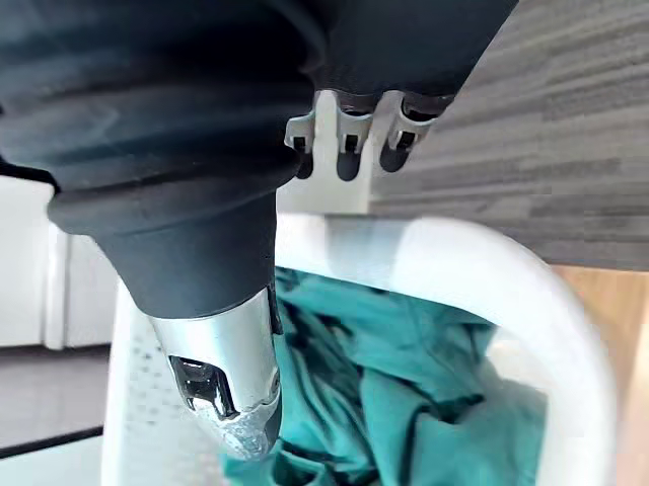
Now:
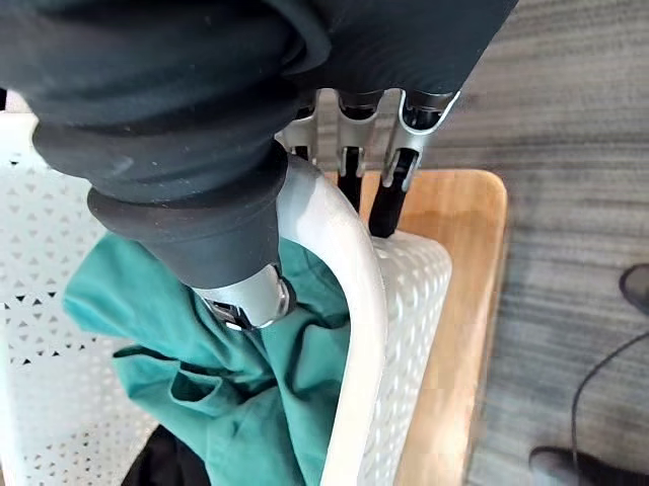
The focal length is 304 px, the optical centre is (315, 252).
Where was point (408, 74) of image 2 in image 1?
on the gripper
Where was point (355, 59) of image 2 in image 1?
on the gripper
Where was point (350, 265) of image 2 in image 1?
moved
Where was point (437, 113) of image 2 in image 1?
on the gripper
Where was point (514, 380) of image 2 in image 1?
out of view
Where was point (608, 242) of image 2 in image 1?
out of view
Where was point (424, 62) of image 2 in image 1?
on the gripper
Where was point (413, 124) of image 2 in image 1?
on the gripper
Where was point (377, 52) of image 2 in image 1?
on the gripper
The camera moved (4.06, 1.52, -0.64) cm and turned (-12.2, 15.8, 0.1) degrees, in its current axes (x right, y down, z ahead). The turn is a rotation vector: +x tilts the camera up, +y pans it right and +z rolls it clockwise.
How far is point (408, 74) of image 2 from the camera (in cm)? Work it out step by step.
In image 1: it moves with the camera, so can't triangulate
Depth ≈ 8.5 cm
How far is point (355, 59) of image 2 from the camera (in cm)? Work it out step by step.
In image 1: it moves with the camera, so can't triangulate
Depth ≈ 7.7 cm
